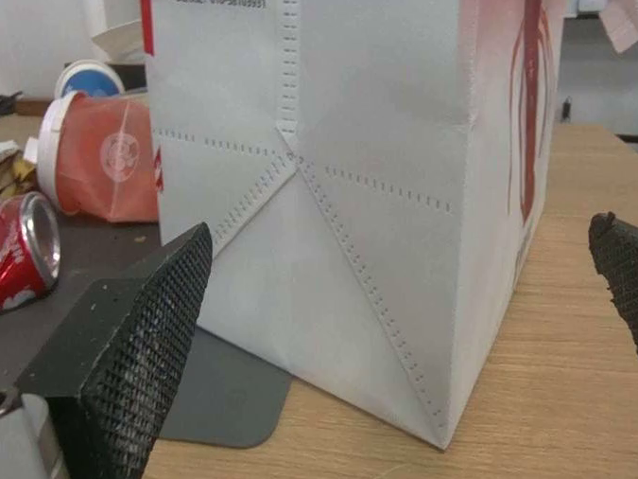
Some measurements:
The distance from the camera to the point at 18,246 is 13in.
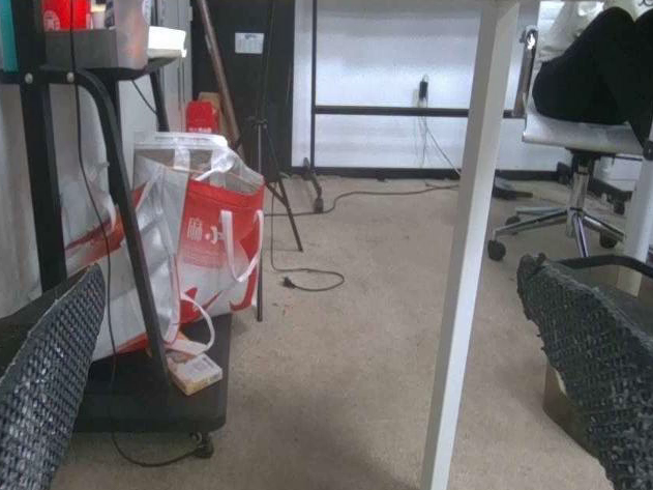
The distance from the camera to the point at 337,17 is 111in.
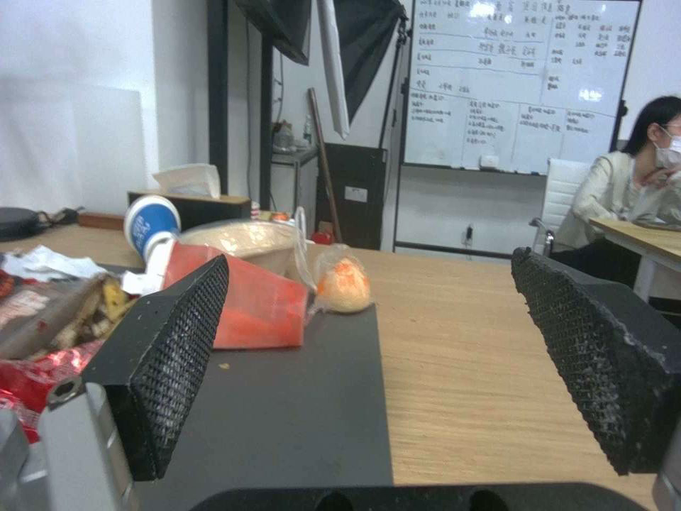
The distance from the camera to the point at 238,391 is 13in.
